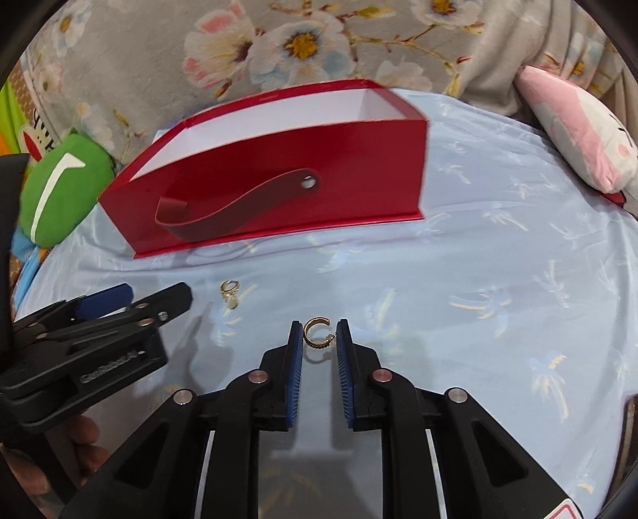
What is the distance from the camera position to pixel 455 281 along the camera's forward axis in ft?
0.526

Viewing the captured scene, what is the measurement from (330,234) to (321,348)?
10.3 cm

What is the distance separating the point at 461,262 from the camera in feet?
0.558

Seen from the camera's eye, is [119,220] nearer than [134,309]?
No

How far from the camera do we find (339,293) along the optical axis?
16.9 cm

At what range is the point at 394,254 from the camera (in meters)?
0.185

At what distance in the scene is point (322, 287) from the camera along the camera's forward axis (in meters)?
0.174

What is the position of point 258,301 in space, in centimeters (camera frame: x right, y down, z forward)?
(-4.5, 2.4, 17.4)

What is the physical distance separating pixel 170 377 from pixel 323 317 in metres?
0.119

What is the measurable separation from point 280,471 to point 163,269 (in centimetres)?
21.1

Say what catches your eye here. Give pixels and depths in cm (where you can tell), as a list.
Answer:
- C-shaped gold ring (317, 333)
- pale blue sheet (498, 247): 17.4 cm

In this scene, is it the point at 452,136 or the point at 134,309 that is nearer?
the point at 134,309

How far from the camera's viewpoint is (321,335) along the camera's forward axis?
15.1 centimetres

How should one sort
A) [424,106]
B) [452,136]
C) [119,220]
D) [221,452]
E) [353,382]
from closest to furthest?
[221,452]
[353,382]
[119,220]
[452,136]
[424,106]

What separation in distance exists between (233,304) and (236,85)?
50.3 cm

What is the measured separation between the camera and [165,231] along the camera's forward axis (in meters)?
0.219

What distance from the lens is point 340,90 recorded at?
31.4 centimetres

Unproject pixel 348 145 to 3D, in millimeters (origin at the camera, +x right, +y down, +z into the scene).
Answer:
(20, -88, 161)
